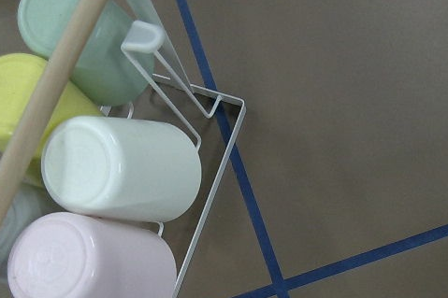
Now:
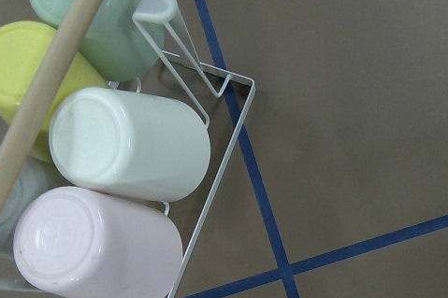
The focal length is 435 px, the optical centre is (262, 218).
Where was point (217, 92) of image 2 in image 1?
[208, 113]
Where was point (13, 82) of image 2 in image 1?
[6, 112]
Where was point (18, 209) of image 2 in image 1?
[12, 236]
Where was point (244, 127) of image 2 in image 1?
[236, 146]
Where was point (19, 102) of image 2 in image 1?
[11, 131]
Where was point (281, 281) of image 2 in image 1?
[275, 297]
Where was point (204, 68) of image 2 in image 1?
[194, 90]
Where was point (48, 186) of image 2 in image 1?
[41, 212]
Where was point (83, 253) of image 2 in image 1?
[76, 278]
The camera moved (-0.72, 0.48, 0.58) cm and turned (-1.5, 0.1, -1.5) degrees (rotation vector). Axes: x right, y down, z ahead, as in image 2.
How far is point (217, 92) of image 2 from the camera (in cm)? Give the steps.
Match in image 1: (208, 113)
Lens distortion: small
Corrected for the turn = (208, 113) rotated by (1.5, -0.1, 1.5) degrees = (210, 99)
Disparity in x = 210 - 217 = -7 px, too small to triangulate
Estimated depth: about 41.0 cm
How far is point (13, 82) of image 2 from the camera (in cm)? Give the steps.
Match in image 1: (6, 112)
Lens distortion: small
Corrected for the turn = (6, 112) rotated by (1.5, -0.1, 1.5) degrees = (6, 93)
Disparity in y = 93 - 82 = 11 px
Pixels from centre = 93 - 218 = -125 px
Depth = (focal length * move down - pixels from centre * move ahead) / disparity = (435 * 0.48 - (-125) * 0.58) / 11 = (208.8 - (-72.5)) / 11 = 281.3 / 11 = 25.6 cm
